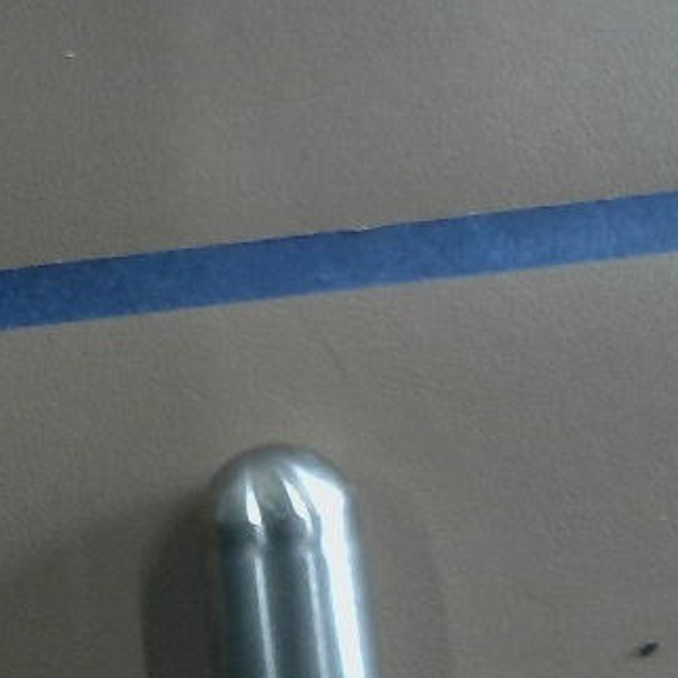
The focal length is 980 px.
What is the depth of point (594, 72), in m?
0.163
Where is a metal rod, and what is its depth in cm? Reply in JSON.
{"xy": [289, 575], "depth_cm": 14.1}
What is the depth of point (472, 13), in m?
0.164
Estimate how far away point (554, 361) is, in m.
0.159
